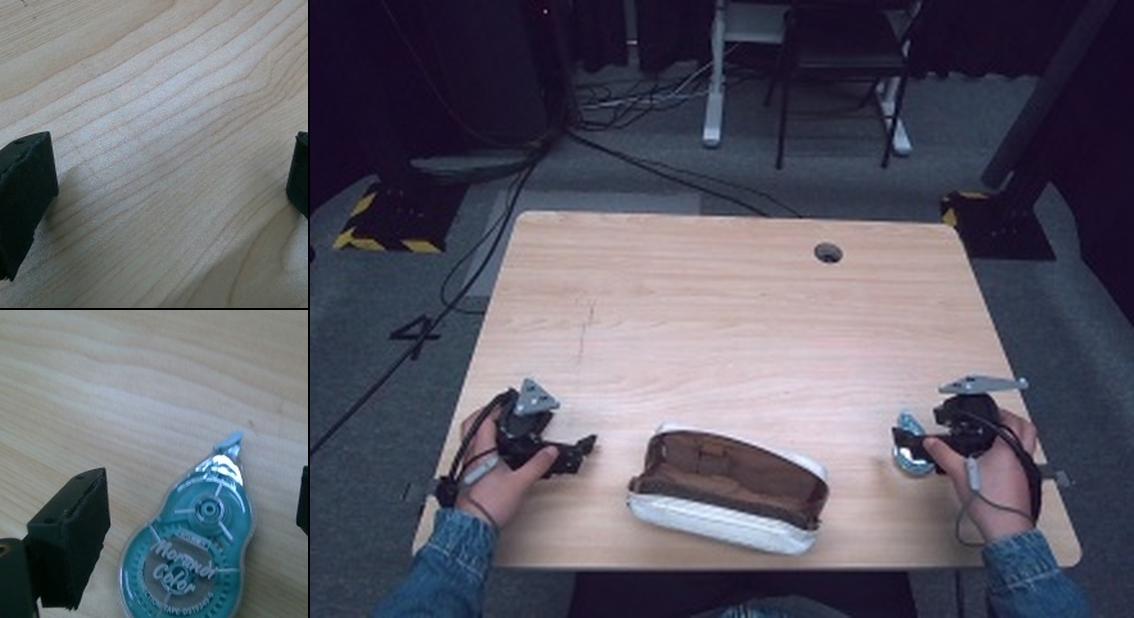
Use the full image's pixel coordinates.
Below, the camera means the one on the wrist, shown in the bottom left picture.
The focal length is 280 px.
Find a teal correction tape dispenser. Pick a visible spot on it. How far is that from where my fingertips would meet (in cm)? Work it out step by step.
Where the fingertips would meet: pixel (201, 480), depth: about 11.2 cm
Teal correction tape dispenser: pixel (190, 556), depth: about 11.1 cm
Ahead = object depth - fingertip depth = 11.1 - 11.2 = -0.1 cm
Right of the fingertips: about -0.4 cm
Down from the fingertips: about 3.1 cm
Distance = sqrt(ahead^2 + right^2 + down^2) = sqrt((-0.1)^2 + (-0.4)^2 + 3.1^2) = 3.1 cm
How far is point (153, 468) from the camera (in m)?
0.14
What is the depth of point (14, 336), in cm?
17.9
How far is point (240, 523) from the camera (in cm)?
11.9
